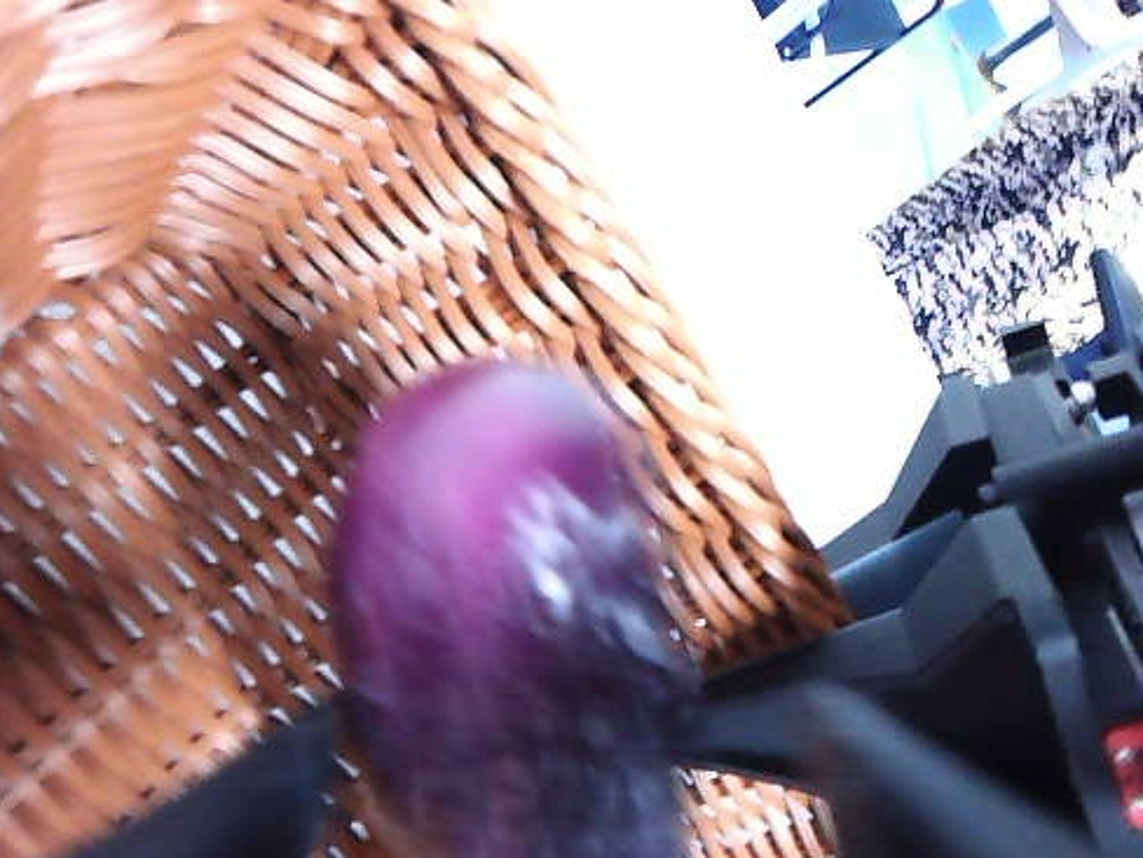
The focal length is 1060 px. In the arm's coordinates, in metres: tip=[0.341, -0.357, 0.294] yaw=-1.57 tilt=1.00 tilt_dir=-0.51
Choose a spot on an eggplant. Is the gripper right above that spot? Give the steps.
Eggplant: pixel (514, 814)
Going straight down, the gripper lands at: (574, 722)
Error right in the picture ≈ -0.008 m
Error up in the picture ≈ -0.012 m
Picture right, in the arm's axes = (cos(yaw), sin(yaw)) = (cos(-1.57), sin(-1.57)) = (0.001, -1.000)
Picture up, in the arm's axes = (-sin(yaw), cos(yaw)) = (1.000, 0.001)
Move = error right · picture right + error up · picture up = -0.008 · (0.001, -1.000) + (-0.012) · (1.000, 0.001) = (-0.012, 0.008) m
Goal = tip + move = (0.341, -0.357) + (-0.012, 0.008) = (0.329, -0.349) m
Distance to move = √((-0.012)² + 0.008²) = 0.014 m
Lined up (within 0.02 m)? 0.014 < 0.02, so yes
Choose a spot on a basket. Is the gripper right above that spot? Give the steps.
Basket: pixel (115, 509)
Going straight down, the gripper lands at: (574, 722)
Error right in the picture ≈ -0.036 m
Error up in the picture ≈ 0.062 m
Picture right, in the arm's axes = (cos(yaw), sin(yaw)) = (cos(-1.57), sin(-1.57)) = (0.001, -1.000)
Picture up, in the arm's axes = (-sin(yaw), cos(yaw)) = (1.000, 0.001)
Move = error right · picture right + error up · picture up = -0.036 · (0.001, -1.000) + 0.062 · (1.000, 0.001) = (0.062, 0.036) m
Goal = tip + move = (0.341, -0.357) + (0.062, 0.036) = (0.403, -0.321) m
Distance to move = √(0.062² + 0.036²) = 0.072 m
Lined up (within 0.02 m)? 0.072 ≥ 0.02, so no
